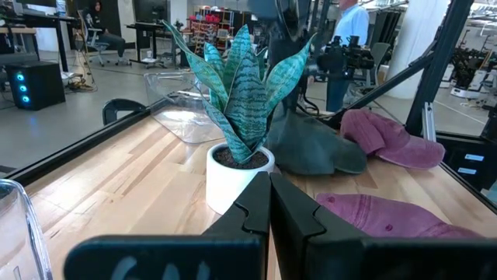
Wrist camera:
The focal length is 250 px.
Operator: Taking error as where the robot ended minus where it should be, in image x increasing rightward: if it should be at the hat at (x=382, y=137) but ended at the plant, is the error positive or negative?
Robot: Negative.
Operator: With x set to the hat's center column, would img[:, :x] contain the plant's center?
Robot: Yes.
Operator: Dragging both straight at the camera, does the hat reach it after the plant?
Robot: Yes.
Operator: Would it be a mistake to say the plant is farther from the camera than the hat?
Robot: Yes.
